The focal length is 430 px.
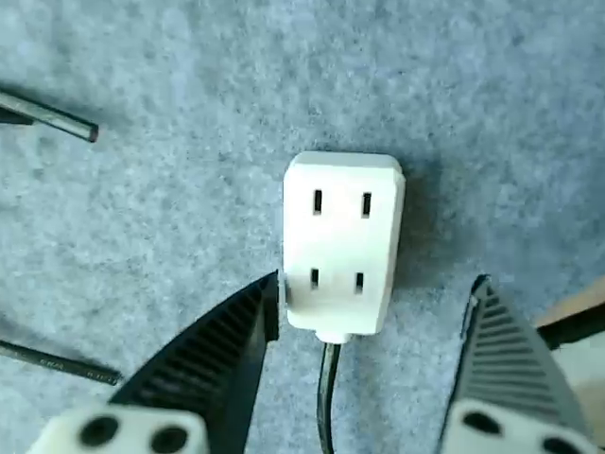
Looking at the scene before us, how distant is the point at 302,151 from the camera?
0.389 ft

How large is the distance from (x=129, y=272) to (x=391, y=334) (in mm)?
89

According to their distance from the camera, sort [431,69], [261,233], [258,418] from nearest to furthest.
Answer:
1. [431,69]
2. [261,233]
3. [258,418]

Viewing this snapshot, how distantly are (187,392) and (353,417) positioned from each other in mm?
94

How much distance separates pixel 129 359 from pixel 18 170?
0.07m

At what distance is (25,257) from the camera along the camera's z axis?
14.3 centimetres

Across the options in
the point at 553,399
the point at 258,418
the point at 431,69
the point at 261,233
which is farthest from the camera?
the point at 258,418

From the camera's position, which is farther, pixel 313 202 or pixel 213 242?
pixel 213 242

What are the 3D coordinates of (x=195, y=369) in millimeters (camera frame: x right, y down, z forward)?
(-23, 30, 91)

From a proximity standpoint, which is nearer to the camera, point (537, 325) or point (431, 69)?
point (431, 69)

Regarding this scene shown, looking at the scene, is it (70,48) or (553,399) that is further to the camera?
(70,48)

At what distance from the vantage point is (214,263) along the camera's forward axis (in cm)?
13.8

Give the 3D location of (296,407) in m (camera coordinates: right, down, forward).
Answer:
(-0.002, 0.067, 0.160)

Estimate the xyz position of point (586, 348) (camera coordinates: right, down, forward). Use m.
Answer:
(0.088, 0.037, 0.133)

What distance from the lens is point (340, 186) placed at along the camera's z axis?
105 millimetres

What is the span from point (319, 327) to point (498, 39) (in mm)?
87

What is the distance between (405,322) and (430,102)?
2.73 inches

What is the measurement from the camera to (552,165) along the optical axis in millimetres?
115

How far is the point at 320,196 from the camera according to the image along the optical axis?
109mm

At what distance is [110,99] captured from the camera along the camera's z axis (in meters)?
0.12

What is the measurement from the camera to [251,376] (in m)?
0.10

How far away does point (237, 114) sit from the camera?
116 mm

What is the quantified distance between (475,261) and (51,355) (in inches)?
5.97
